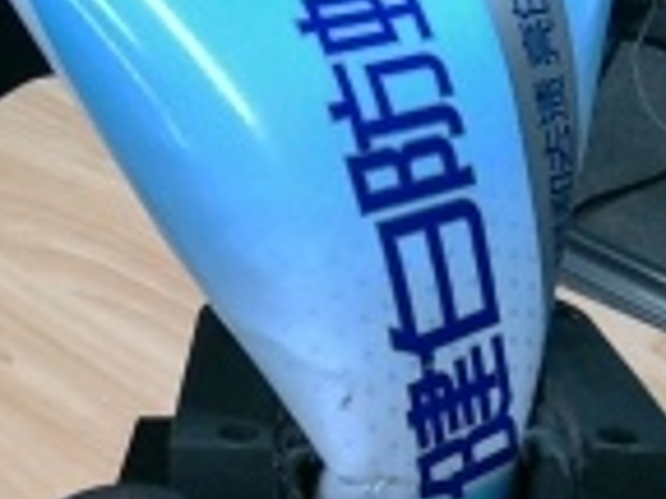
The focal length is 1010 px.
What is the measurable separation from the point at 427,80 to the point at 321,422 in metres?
0.03

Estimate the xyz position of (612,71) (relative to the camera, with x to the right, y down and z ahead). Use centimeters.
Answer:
(47.1, -29.7, 174.1)

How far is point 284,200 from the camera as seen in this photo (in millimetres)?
75

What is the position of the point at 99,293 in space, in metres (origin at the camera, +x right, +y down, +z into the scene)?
(-0.111, 0.021, 0.475)

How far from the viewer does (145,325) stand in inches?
18.00

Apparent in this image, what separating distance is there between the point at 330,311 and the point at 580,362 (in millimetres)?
26

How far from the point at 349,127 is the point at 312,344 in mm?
17

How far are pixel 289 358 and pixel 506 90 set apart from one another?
2.7 cm

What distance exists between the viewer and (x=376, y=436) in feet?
0.26

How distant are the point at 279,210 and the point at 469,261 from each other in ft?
0.05

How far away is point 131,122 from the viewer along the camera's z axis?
7.6 centimetres

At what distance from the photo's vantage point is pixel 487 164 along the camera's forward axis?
0.261ft

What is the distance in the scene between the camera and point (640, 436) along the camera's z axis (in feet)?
0.25

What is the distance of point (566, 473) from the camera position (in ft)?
0.25

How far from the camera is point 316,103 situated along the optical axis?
0.08 metres

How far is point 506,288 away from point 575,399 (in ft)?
0.04

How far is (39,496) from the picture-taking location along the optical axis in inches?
15.33

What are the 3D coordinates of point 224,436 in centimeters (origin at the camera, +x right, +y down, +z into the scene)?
(-0.9, 1.5, 7.8)
